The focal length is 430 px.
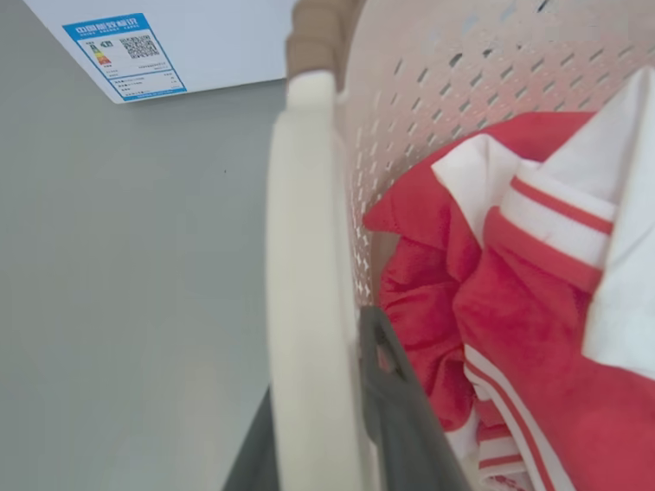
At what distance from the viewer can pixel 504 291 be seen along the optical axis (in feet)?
0.44

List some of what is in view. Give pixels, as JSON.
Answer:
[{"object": "laundry basket", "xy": [490, 53]}]

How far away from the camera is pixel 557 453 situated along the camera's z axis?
0.398 feet

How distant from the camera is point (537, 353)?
127mm

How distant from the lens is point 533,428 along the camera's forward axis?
0.13 meters

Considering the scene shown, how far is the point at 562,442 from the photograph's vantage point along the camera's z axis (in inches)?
4.67

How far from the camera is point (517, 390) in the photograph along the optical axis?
0.13 metres

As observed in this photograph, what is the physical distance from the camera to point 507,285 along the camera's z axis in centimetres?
13.3
